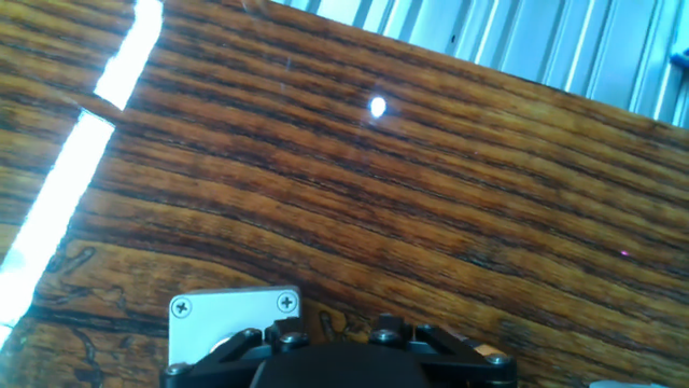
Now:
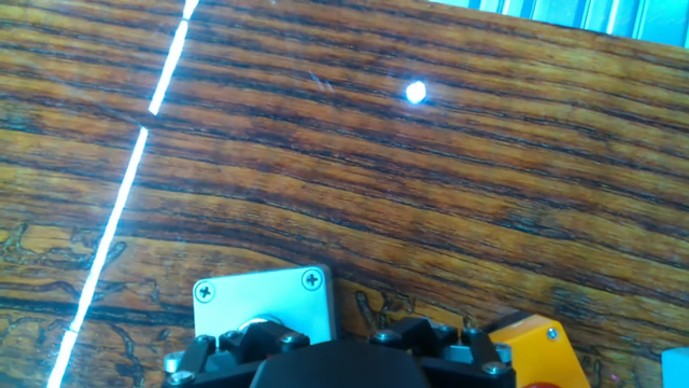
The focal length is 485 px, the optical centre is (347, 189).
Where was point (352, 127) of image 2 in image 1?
[329, 154]
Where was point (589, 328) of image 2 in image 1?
[529, 358]
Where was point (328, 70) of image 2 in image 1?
[311, 98]
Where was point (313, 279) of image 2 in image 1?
[288, 302]
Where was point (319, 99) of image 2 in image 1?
[299, 124]
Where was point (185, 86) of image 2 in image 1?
[168, 98]
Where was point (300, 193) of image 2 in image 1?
[275, 213]
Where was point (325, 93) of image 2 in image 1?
[306, 119]
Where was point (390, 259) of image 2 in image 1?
[355, 282]
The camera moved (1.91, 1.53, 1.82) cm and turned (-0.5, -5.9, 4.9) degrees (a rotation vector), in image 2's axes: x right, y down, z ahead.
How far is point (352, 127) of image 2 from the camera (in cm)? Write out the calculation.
Match in image 1: (329, 154)
Lens distortion: small
Corrected for the turn = (329, 154) rotated by (0.5, 5.9, -4.9) degrees = (376, 149)
Disparity in x = 376 - 352 = 24 px
Pixels from centre = 376 - 347 = 29 px
Depth = (focal length × move right - pixels from centre × move ahead) / disparity = (485 × 1.91 - 29 × 1.82) / 24 = (926.35 - 52.78) / 24 = 873.57 / 24 = 36.4 cm
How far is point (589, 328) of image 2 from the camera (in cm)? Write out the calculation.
Match in image 1: (529, 358)
Lens distortion: small
Corrected for the turn = (529, 358) rotated by (0.5, 5.9, -4.9) degrees = (602, 342)
Disparity in y = 342 - 328 = 14 px
Pixels from centre = 342 - 189 = 153 px
Depth = (focal length × move down - pixels from centre × move ahead) / disparity = (485 × 1.53 - 153 × 1.82) / 14 = (742.05 - 278.46) / 14 = 463.59 / 14 = 33.1 cm
